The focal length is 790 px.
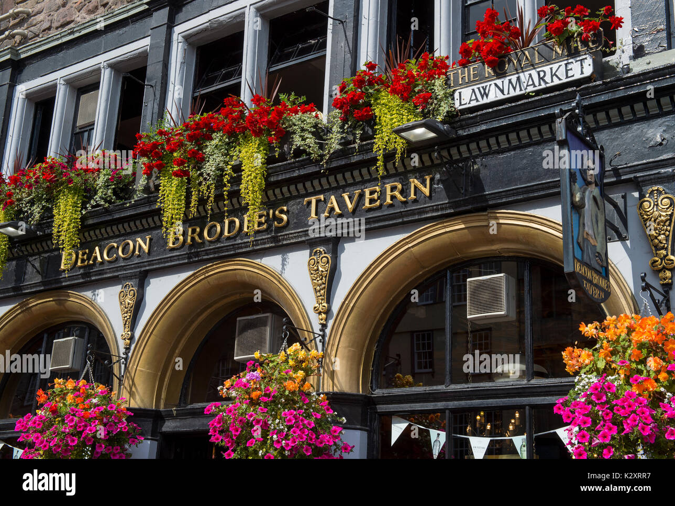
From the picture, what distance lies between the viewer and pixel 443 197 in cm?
897

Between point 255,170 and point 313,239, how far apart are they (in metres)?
1.22

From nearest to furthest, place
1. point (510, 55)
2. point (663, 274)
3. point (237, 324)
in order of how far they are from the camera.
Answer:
point (663, 274), point (510, 55), point (237, 324)

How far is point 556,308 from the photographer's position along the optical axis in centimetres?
829

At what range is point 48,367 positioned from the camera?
12652 millimetres

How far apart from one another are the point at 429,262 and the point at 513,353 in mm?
1450

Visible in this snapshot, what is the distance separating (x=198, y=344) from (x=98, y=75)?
223 inches

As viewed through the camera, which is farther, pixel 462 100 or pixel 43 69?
pixel 43 69

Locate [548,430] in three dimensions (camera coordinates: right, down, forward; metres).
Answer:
(2.11, 1.77, 7.92)

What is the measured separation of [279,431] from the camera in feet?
26.7

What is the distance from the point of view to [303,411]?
8.34 m

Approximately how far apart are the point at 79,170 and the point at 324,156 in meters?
4.69

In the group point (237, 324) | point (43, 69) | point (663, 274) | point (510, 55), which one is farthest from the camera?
point (43, 69)

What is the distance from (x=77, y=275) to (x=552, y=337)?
7379 millimetres

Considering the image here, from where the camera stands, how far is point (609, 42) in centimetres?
846

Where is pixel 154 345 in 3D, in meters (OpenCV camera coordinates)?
(-2.55, 1.28, 11.04)

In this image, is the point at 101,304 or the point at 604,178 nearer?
the point at 604,178

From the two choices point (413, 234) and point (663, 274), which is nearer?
point (663, 274)

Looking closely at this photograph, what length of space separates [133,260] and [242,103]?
9.45 feet

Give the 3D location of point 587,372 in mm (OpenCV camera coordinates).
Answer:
(2063, 990, 6545)

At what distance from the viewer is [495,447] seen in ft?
26.7

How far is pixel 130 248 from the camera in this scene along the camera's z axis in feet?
38.2

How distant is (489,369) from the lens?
28.0 ft
